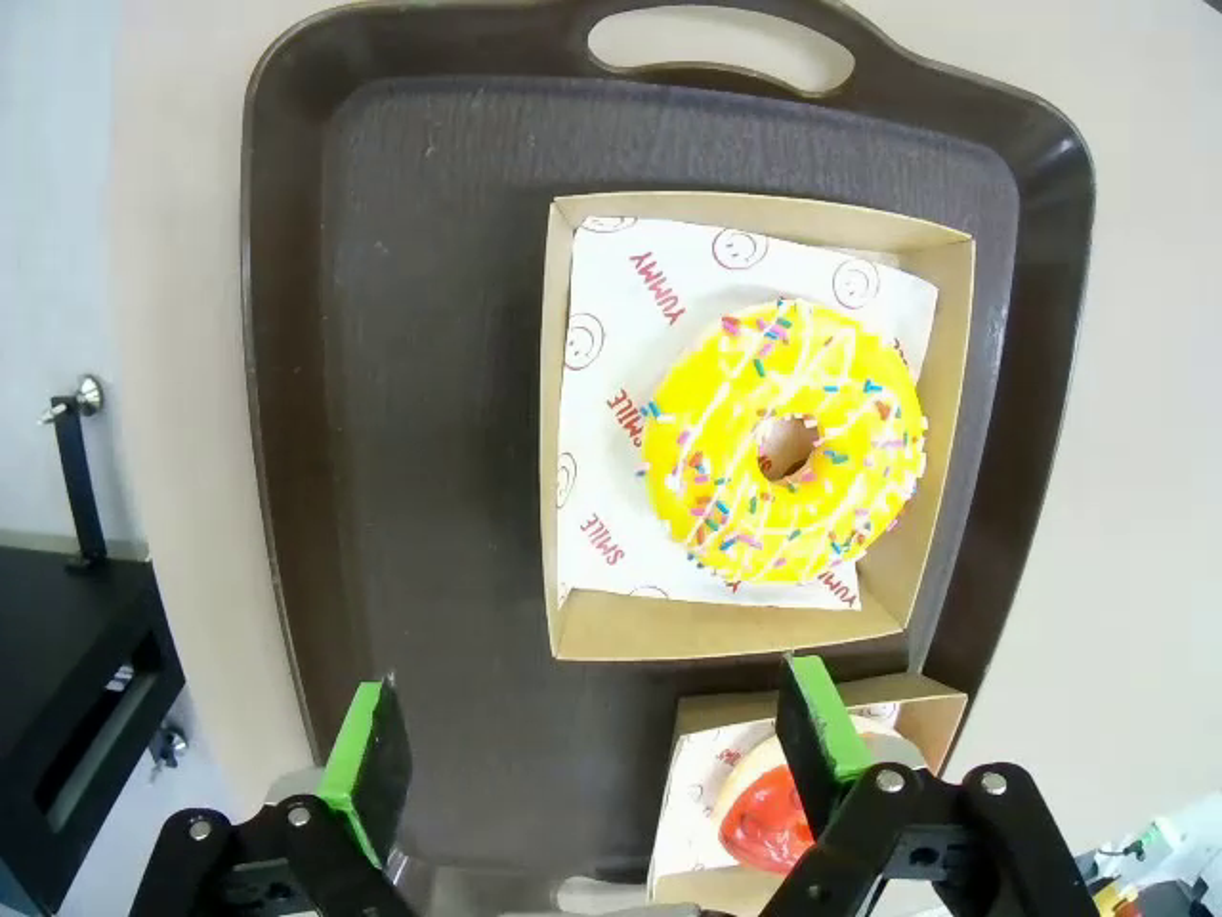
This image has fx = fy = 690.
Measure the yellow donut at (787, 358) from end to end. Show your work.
Actual span ~ 8.9 cm
Endpoints: (710, 566), (855, 324)
Span in the image = sqrt((855 - 710)**2 + (566 - 324)**2) = 282 px
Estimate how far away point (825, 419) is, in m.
0.205
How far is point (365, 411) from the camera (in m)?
0.224
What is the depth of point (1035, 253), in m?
0.219
